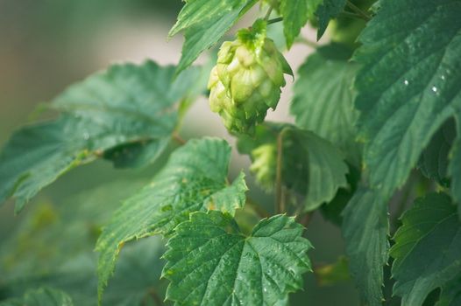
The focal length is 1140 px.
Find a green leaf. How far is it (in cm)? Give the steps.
Pixel: (173, 198)
Opposite edges: (98, 264), (230, 156)
Size in the image = sqrt((230 - 98)^2 + (264 - 156)^2) = 171 px
True size: about 6.5 cm
Depth = focal length * true size / size in the image = 1140 * 6.5 / 171 = 43.3 cm
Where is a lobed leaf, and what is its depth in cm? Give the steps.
Pixel: (329, 98)
Opposite edges: (319, 48), (349, 162)
Size in the image = sqrt((349 - 319)^2 + (162 - 48)^2) = 118 px
True size: about 5.0 cm
Depth = focal length * true size / size in the image = 1140 * 5.0 / 118 = 48.3 cm
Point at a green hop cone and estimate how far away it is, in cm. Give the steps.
Pixel: (247, 79)
Opposite edges: (233, 132), (262, 20)
Size in the image = sqrt((262 - 233)^2 + (132 - 20)^2) = 116 px
True size: about 4.0 cm
Depth = focal length * true size / size in the image = 1140 * 4.0 / 116 = 39.3 cm
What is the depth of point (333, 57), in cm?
49.2
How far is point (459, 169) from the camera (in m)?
0.347
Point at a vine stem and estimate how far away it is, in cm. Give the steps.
Pixel: (280, 176)
Opposite edges: (279, 212), (282, 129)
Size in the image = sqrt((282 - 279)^2 + (212 - 129)^2) = 83 px
True size: about 3.3 cm
Depth = focal length * true size / size in the image = 1140 * 3.3 / 83 = 45.3 cm
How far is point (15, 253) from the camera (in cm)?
61.4
